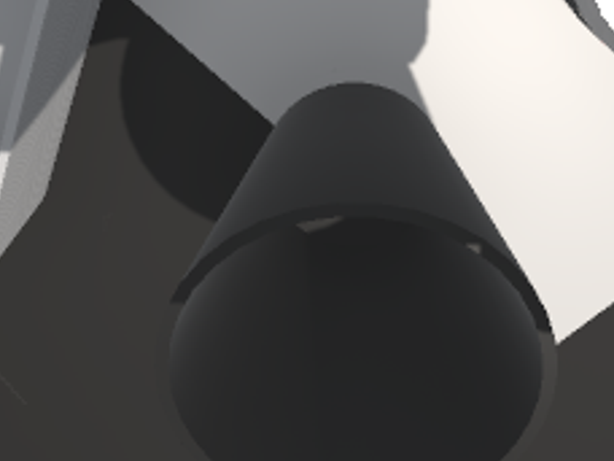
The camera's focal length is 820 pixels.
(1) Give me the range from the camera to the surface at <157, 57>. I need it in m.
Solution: 0.257 m
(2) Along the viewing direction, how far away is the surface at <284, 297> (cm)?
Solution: 24.5 cm
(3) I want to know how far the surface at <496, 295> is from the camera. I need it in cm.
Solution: 20.1 cm
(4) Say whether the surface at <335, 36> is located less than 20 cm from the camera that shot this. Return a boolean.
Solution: False
